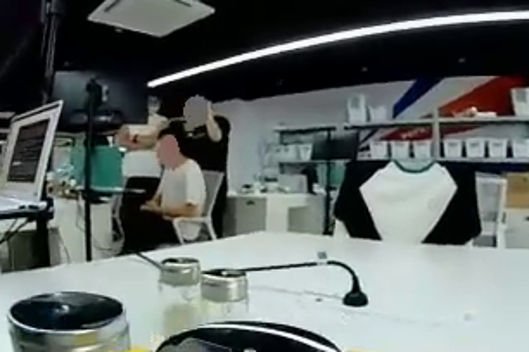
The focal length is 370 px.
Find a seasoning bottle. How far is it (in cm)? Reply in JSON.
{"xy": [223, 285], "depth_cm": 32.1}
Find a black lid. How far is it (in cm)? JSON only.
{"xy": [54, 311], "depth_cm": 13.1}
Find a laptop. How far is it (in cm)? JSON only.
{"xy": [31, 135], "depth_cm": 81.7}
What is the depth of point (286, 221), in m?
3.821
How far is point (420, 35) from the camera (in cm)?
383.6
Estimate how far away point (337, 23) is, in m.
3.661
